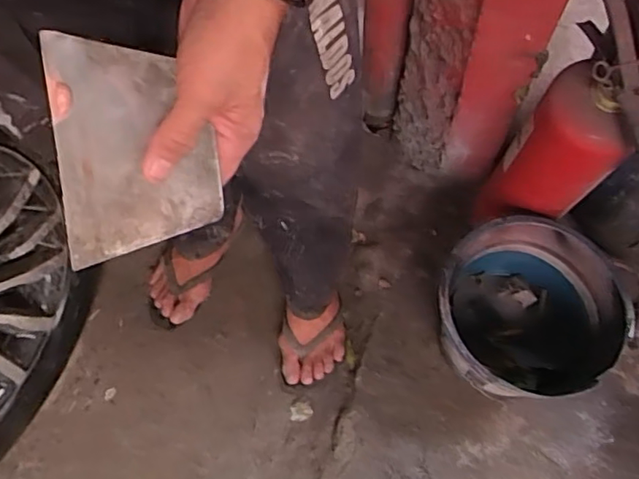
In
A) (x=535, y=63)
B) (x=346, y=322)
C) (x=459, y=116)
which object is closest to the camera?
(x=535, y=63)

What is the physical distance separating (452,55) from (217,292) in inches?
22.75

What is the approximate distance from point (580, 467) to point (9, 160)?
88.5 cm

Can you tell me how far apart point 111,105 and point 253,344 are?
0.694 m

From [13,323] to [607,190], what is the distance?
2.845 feet

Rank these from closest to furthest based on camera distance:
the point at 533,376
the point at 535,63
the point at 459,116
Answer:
the point at 535,63 → the point at 533,376 → the point at 459,116

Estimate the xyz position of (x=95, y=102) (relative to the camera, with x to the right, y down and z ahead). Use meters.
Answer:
(-0.138, -0.085, 0.374)

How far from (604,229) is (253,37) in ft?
2.119

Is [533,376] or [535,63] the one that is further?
[533,376]

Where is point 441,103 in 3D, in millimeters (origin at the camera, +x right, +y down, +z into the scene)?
(186, -208, 884)

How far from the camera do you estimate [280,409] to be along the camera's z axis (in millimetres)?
958

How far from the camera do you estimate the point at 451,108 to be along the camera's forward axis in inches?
34.22

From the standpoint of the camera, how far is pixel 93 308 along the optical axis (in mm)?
1083

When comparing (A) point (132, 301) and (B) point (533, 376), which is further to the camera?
(A) point (132, 301)

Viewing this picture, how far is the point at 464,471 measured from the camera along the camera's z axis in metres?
0.842

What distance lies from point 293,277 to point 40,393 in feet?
1.535

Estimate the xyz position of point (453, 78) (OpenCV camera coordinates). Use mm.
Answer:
(191, -229, 822)

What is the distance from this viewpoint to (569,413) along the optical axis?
832 millimetres

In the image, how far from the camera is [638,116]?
0.587 m

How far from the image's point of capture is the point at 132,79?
376mm

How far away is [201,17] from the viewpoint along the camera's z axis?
347mm

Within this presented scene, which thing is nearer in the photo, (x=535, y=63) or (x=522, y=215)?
(x=535, y=63)

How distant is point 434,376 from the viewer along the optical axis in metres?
0.906
